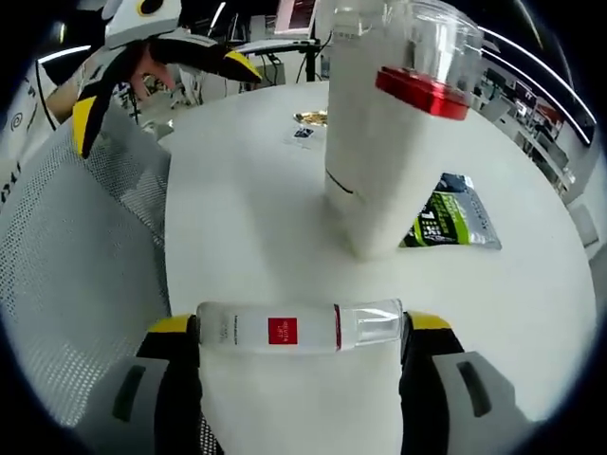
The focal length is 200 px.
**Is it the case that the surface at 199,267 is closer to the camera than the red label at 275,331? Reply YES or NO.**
NO

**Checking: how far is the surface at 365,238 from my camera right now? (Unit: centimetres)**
13.1 cm, roughly.

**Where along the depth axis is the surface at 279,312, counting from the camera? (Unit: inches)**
About 3.9 in from the camera.

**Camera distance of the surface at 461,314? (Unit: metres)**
Depth: 0.115 m.

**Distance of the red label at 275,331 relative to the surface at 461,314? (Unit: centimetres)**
About 15.0 cm apart.

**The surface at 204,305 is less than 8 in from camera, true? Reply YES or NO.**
YES

